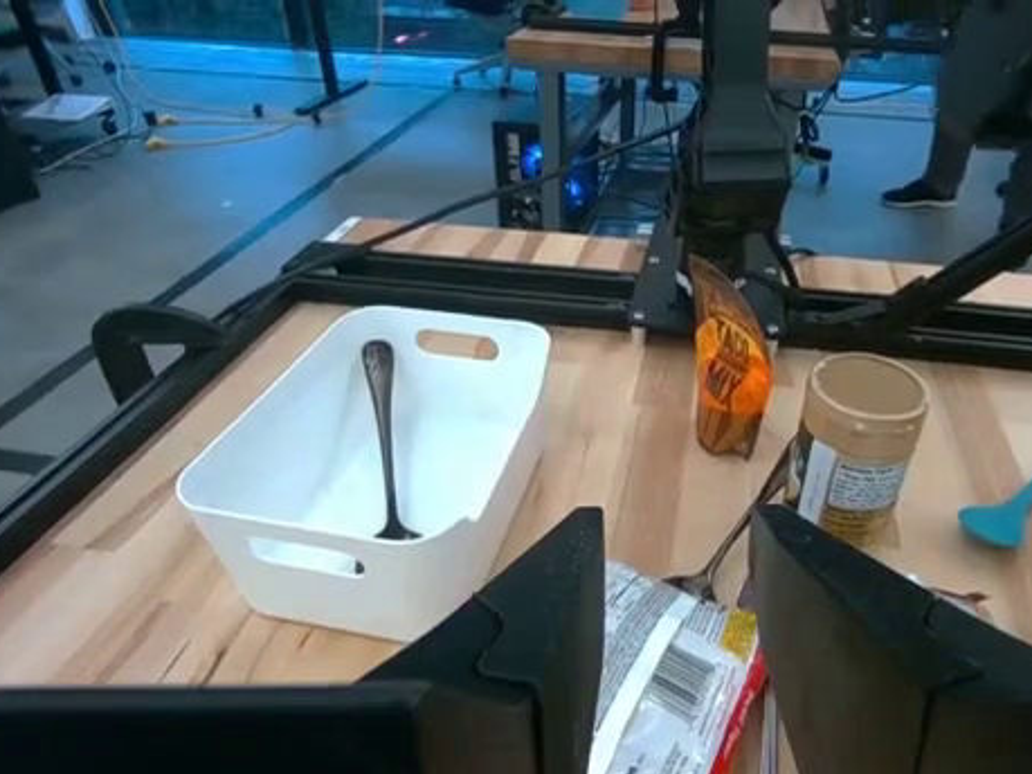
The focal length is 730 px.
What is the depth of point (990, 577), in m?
0.406
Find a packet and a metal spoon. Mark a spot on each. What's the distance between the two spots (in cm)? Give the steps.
Packet: pixel (734, 361), depth ≈ 45.9 cm
Metal spoon: pixel (378, 358), depth ≈ 47.6 cm
Gap across the image ≈ 22.9 cm
Depth gap = 47.6 − 45.9 = 1.7 cm
Straight-line distance = √(gap across the image² + depth gap²) = √(22.9² + 1.7²) = 23.0 cm
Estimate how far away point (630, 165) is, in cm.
287.3
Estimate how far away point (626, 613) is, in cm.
32.3
